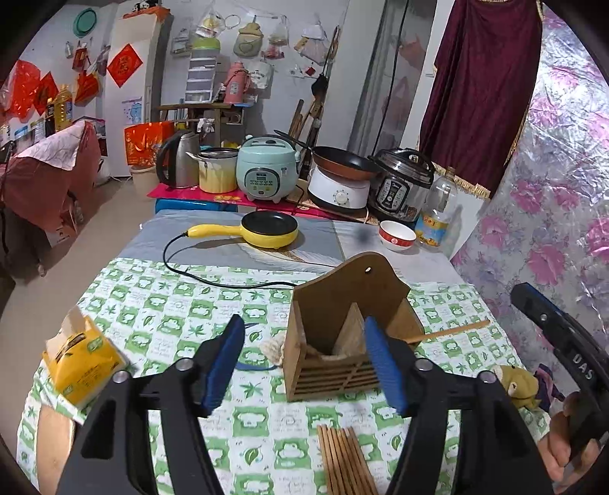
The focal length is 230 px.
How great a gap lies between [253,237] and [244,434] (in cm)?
43.2

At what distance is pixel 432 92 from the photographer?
2.363 ft

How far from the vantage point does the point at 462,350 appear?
371 mm

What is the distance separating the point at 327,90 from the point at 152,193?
171.0 cm

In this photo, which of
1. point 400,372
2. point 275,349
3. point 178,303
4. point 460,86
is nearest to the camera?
point 400,372

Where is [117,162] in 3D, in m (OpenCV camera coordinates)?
(-1.918, -0.984, 1.644)

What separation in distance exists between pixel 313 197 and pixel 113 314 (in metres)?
0.707

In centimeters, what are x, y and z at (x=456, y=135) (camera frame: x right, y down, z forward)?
(60.0, -49.3, 69.1)

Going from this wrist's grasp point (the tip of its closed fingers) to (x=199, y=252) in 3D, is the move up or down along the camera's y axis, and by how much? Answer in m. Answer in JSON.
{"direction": "up", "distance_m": 0.051}

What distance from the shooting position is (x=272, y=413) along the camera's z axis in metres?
0.250

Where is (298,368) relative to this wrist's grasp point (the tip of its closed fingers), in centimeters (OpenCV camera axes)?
(-0.7, 7.4, 8.6)

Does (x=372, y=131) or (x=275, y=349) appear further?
(x=372, y=131)

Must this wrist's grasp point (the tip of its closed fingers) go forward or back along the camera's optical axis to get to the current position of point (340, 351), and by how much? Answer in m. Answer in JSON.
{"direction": "forward", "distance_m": 0.149}

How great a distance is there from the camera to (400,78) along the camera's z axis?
1.616 metres

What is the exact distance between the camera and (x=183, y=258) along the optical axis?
0.478 meters

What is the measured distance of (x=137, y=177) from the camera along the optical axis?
1.363m

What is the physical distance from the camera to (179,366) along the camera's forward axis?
0.070 metres

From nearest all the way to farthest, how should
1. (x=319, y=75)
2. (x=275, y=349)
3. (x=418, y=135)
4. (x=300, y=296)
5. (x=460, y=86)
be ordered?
(x=300, y=296) < (x=275, y=349) < (x=460, y=86) < (x=418, y=135) < (x=319, y=75)

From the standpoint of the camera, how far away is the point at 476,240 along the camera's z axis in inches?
24.06

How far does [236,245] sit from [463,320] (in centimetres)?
58.5

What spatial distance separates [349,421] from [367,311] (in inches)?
6.12

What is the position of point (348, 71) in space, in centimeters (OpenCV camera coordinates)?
(36.5, -162.5, 152.6)

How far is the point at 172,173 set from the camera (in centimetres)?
75.3

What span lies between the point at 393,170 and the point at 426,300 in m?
0.504

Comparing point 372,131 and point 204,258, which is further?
point 372,131

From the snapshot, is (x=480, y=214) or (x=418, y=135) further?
(x=418, y=135)

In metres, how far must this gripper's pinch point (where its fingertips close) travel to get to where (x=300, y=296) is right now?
0.106
